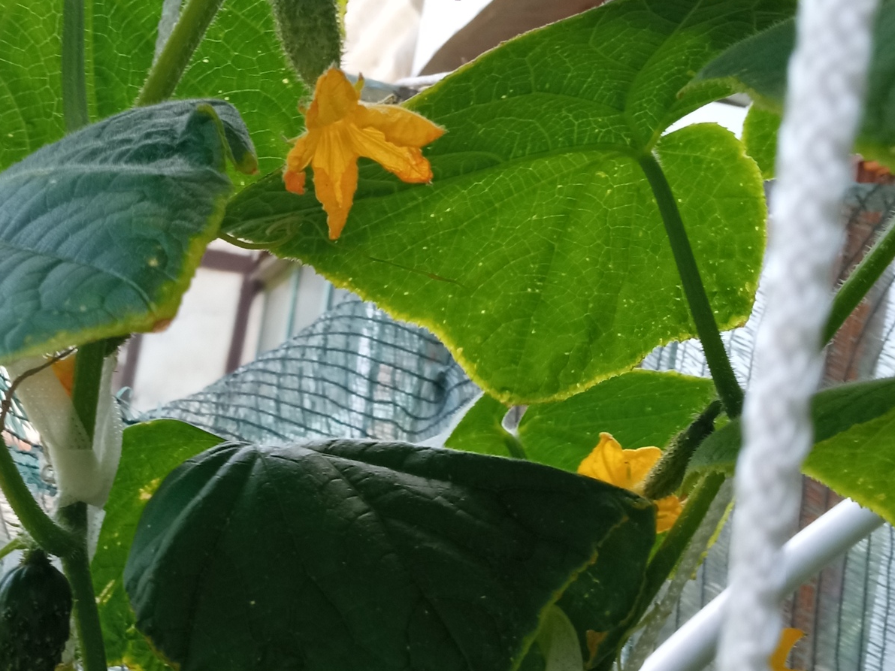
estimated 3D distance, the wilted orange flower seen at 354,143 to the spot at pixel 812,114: 10.5 inches.
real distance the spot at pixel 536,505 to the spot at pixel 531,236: 6.2 inches.
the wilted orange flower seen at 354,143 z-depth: 21.7 inches.
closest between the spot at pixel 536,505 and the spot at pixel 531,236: The spot at pixel 536,505.
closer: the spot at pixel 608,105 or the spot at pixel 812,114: The spot at pixel 812,114.
